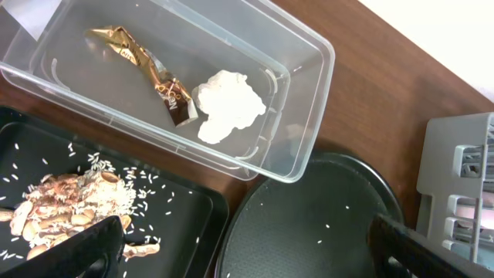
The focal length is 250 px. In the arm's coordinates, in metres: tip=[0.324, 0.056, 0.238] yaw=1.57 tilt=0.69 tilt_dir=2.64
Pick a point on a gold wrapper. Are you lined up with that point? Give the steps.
Gold wrapper: at (119, 39)
Where the gripper would land, going straight down: (175, 189)
Error right in the picture: about -0.075 m
Error up in the picture: about 0.171 m
Picture right, in the arm's axes = (cos(yaw), sin(yaw)) = (cos(1.57), sin(1.57)) = (0.001, 1.000)
Picture up, in the arm's axes = (-sin(yaw), cos(yaw)) = (-1.000, 0.001)
Move = error right * picture right + error up * picture up = -0.075 * (0.001, 1.000) + 0.171 * (-1.000, 0.001) = (-0.171, -0.075) m
New position = tip + move = (0.324, 0.056) + (-0.171, -0.075) = (0.153, -0.019) m
Length of the move = sqrt((-0.171)^2 + (-0.075)^2) = 0.187 m
Lined up (within 0.02 m)? 0.187 >= 0.02, so no
